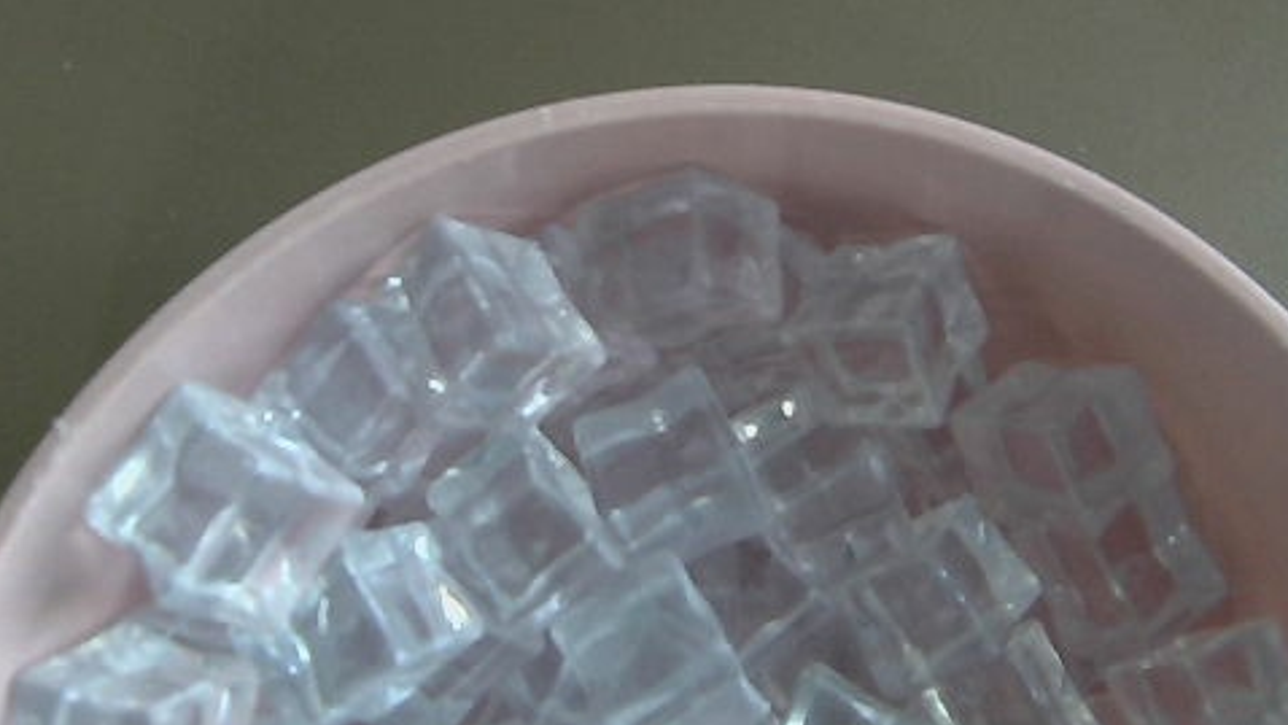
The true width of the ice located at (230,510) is 2.8 cm.
